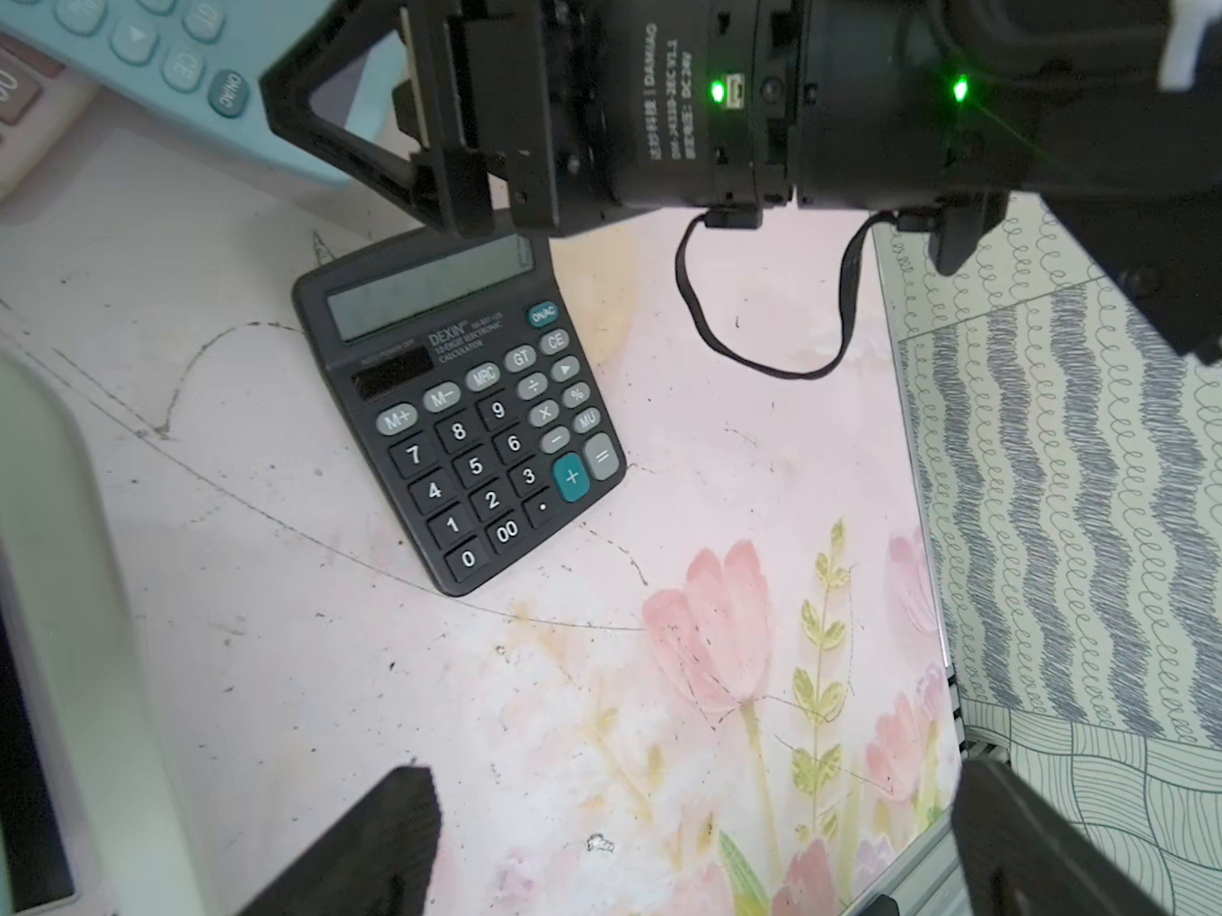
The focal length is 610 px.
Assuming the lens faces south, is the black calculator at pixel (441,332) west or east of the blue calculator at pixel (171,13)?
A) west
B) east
A) west

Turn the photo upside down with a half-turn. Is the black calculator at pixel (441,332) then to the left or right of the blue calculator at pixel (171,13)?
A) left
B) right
A) left

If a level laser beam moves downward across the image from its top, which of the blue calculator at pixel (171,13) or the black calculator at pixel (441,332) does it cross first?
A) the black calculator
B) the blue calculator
B) the blue calculator

